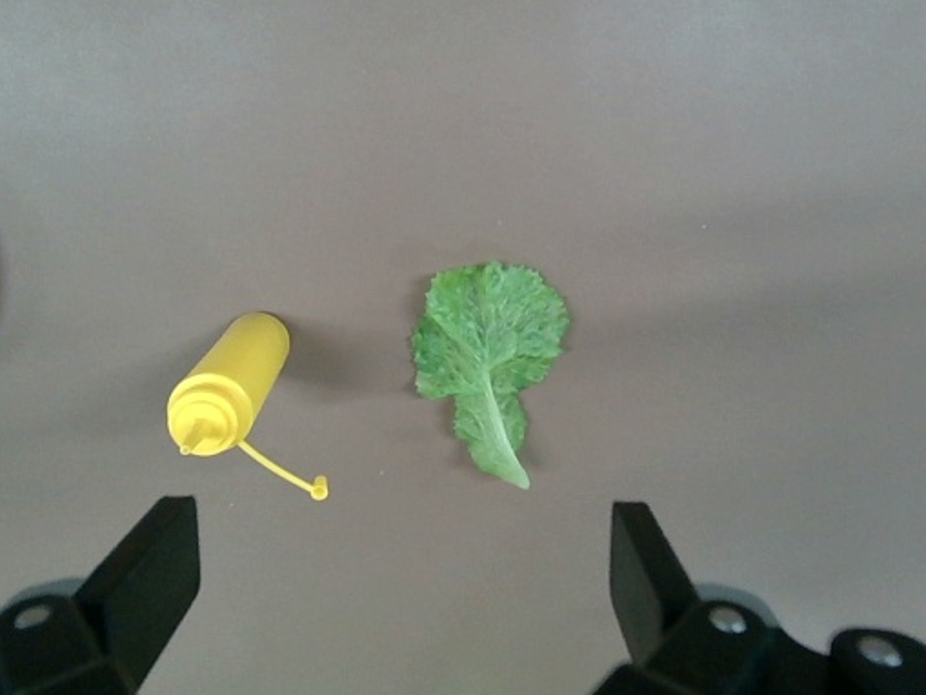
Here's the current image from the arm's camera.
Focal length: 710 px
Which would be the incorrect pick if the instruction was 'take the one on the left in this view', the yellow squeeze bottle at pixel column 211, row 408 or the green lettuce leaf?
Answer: the green lettuce leaf
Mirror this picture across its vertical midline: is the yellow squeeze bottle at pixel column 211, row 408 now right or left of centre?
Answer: right
